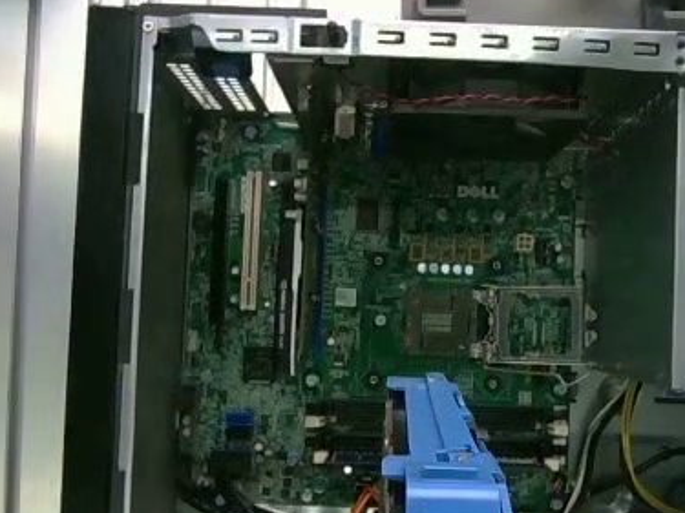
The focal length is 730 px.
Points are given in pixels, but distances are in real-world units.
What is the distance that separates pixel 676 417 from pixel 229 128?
1.125 feet

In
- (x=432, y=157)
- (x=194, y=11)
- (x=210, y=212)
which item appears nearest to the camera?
(x=194, y=11)

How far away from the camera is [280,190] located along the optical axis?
0.46 m

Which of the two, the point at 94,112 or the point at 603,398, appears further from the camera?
the point at 603,398

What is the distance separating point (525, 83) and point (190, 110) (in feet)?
0.73

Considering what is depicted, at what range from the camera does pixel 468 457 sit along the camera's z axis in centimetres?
15.6

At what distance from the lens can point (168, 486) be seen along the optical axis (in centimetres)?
43.7

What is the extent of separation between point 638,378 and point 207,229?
0.27 m

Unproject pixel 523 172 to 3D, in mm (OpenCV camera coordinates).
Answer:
(116, -54, 459)

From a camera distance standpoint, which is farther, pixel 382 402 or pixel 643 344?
pixel 382 402

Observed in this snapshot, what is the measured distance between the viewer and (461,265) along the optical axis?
453 mm

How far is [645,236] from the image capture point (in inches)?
13.81

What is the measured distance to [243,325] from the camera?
0.46 meters

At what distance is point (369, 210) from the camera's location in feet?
1.51

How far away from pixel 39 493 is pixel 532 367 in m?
0.33

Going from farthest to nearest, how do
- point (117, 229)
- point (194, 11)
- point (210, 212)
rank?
point (210, 212)
point (194, 11)
point (117, 229)

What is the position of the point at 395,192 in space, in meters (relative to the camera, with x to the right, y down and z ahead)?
(0.034, -0.040, 0.463)

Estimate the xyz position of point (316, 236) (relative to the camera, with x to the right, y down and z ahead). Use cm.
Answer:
(-1.5, -1.2, 43.2)

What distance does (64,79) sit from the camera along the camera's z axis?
0.50 meters

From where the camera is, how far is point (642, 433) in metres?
0.45

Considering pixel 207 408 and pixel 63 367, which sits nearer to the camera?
pixel 207 408

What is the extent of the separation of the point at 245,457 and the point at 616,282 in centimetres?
24.5

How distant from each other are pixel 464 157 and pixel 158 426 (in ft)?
0.75
